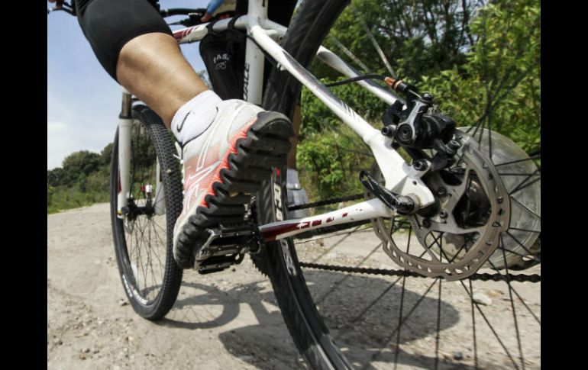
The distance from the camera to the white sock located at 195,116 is 0.990 m.
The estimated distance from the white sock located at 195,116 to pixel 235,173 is 0.127 m.
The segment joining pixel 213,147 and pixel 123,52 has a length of 0.228 m.
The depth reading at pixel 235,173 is 0.932 m.
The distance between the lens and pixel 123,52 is 1.026 m.
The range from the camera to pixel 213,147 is 0.964 m.
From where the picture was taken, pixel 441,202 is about 0.897 m away.
